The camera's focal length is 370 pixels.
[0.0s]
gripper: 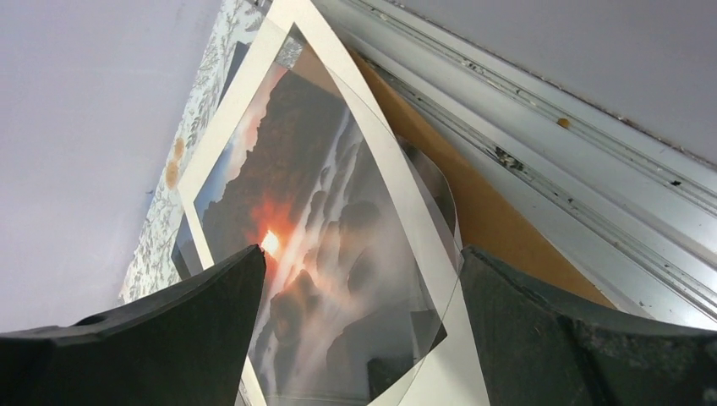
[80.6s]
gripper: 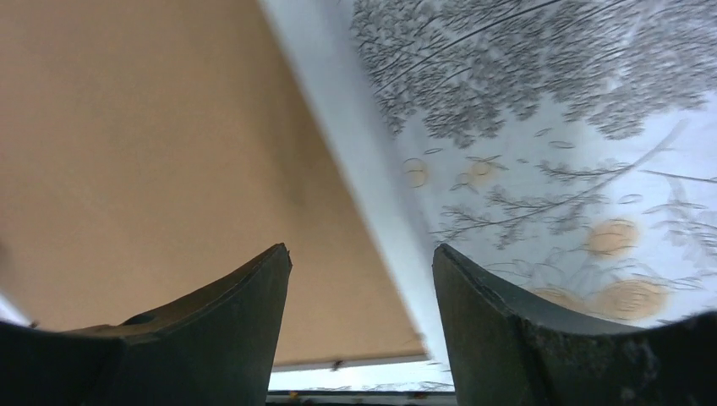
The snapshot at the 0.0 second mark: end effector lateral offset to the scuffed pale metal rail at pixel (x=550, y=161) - 0.116m to the right
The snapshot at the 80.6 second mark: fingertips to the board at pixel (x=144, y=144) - 0.141m
